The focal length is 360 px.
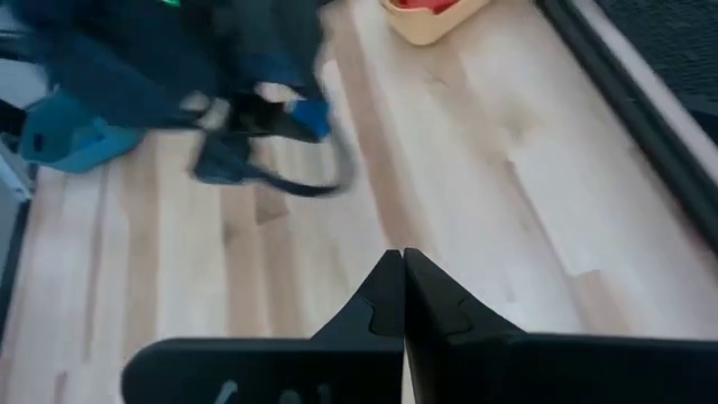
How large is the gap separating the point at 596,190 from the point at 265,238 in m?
0.312

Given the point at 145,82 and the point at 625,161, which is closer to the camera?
the point at 145,82

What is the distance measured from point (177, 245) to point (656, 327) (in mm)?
453

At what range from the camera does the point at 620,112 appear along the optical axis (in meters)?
0.310

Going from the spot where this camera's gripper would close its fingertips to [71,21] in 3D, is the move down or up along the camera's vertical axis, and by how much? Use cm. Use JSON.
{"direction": "up", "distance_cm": 8.7}

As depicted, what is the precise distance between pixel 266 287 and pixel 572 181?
29.8 cm

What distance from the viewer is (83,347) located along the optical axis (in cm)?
40.2

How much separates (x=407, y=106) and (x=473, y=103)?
0.225 feet

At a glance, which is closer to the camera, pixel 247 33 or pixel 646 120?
pixel 247 33

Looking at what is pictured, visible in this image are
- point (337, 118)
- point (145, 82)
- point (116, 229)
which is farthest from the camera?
point (116, 229)

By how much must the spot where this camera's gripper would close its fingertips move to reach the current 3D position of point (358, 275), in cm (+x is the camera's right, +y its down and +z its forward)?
(-1.6, 4.6, 22.6)

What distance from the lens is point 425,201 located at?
34.2 cm

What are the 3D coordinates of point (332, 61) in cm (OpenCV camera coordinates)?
(-4.0, -18.0, 45.1)

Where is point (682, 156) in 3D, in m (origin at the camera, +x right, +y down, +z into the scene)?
(0.243, -0.038, 0.274)

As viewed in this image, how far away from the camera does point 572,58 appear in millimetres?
349

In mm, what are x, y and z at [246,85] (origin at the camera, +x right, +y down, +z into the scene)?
(-82, -83, 250)

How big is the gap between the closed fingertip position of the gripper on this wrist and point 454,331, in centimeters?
4.9

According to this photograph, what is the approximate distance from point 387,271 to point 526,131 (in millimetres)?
300

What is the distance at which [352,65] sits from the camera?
43.8 cm

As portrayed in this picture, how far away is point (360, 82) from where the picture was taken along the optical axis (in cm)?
42.4

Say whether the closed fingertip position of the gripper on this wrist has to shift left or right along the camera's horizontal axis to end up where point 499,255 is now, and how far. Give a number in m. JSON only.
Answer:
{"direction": "right", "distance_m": 0.103}

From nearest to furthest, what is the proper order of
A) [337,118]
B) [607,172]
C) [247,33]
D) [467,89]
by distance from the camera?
1. [247,33]
2. [607,172]
3. [467,89]
4. [337,118]

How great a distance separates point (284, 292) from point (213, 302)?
0.268 feet

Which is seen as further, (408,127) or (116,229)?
(116,229)

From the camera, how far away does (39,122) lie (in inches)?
20.25

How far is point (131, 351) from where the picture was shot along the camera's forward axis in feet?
1.247

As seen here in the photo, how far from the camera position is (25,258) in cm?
48.9
